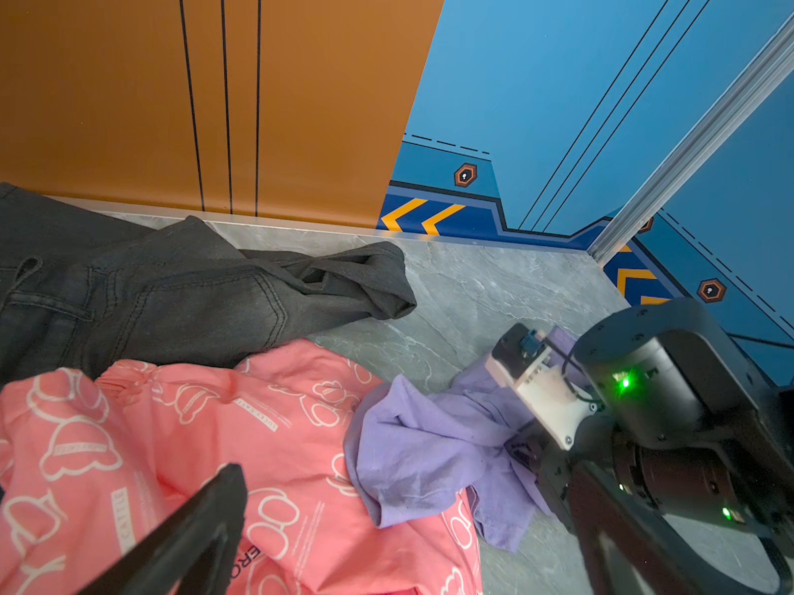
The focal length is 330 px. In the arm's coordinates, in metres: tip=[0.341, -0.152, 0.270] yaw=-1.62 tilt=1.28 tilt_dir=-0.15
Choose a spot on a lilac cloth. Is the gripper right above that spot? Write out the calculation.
Lilac cloth: pixel (424, 449)
Where the gripper would land: (320, 575)
Offset right in the image ≈ 0.077 m
Offset up in the image ≈ 0.086 m
Image right, in the arm's axes = (cos(yaw), sin(yaw)) = (cos(-1.62), sin(-1.62)) = (-0.049, -0.999)
Image up, in the arm's axes = (-sin(yaw), cos(yaw)) = (0.999, -0.049)
Move = offset right · image right + offset up · image up = 0.077 · (-0.049, -0.999) + 0.086 · (0.999, -0.049) = (0.082, -0.081) m
New position = tip + move = (0.341, -0.152) + (0.082, -0.081) = (0.423, -0.233) m
Distance to move = √(0.082² + (-0.081)²) = 0.115 m
Lined up (within 0.02 m)? 0.115 ≥ 0.02, so no
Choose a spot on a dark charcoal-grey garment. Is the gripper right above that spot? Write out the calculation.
Dark charcoal-grey garment: pixel (110, 290)
Where the gripper would land: (320, 575)
Offset right in the image ≈ -0.232 m
Offset up in the image ≈ 0.204 m
Image right, in the arm's axes = (cos(yaw), sin(yaw)) = (cos(-1.62), sin(-1.62)) = (-0.049, -0.999)
Image up, in the arm's axes = (-sin(yaw), cos(yaw)) = (0.999, -0.049)
Move = offset right · image right + offset up · image up = -0.232 · (-0.049, -0.999) + 0.204 · (0.999, -0.049) = (0.215, 0.222) m
New position = tip + move = (0.341, -0.152) + (0.215, 0.222) = (0.556, 0.070) m
Distance to move = √(0.215² + 0.222²) = 0.309 m
Lined up (within 0.02 m)? 0.309 ≥ 0.02, so no
